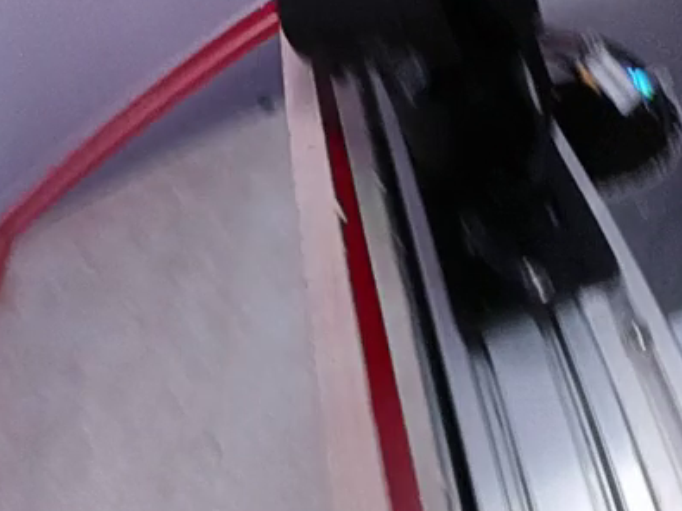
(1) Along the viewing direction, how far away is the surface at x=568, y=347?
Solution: 0.216 metres
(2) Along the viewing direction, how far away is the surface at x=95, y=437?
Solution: 0.286 metres
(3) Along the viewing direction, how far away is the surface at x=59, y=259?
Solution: 0.408 metres
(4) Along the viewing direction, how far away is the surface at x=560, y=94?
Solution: 0.308 metres
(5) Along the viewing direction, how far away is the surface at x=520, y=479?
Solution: 0.193 metres
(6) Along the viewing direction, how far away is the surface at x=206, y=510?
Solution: 0.235 metres
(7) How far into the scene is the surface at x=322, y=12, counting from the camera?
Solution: 0.199 metres
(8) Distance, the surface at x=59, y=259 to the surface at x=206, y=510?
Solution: 0.249 metres
